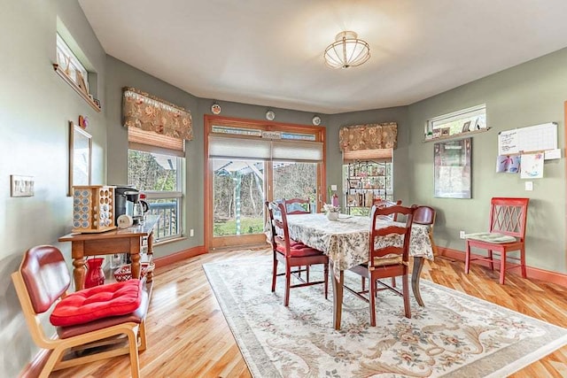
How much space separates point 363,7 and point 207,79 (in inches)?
91.8

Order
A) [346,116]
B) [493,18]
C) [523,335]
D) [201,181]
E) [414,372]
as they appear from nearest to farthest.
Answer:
[414,372] → [523,335] → [493,18] → [201,181] → [346,116]

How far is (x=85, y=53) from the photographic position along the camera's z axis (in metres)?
2.52

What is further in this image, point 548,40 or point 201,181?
point 201,181

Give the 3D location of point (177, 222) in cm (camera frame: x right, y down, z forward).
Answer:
(-169, 54, 437)

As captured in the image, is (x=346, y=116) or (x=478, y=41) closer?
(x=478, y=41)

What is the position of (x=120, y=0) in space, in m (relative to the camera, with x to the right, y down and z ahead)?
(-1.35, -1.57, 2.28)

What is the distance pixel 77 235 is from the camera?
77.3 inches

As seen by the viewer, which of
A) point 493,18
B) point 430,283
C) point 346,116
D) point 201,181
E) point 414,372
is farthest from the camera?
point 346,116

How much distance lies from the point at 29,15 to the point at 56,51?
1.26ft

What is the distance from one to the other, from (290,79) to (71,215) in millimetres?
3048

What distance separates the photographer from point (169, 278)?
339 centimetres

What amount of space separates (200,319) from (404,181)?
429cm

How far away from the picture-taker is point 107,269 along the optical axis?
289 cm

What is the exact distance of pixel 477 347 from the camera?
1.90 meters

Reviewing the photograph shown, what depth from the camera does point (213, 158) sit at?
4.76 m

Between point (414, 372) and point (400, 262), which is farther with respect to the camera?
point (400, 262)

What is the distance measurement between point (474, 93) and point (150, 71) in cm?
458

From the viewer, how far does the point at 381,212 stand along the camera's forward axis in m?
2.07

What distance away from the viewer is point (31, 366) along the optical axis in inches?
61.6

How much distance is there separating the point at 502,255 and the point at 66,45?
15.8ft

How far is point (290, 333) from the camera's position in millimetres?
2109

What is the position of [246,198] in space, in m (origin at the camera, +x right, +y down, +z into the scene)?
(-0.68, 0.18, 5.11)
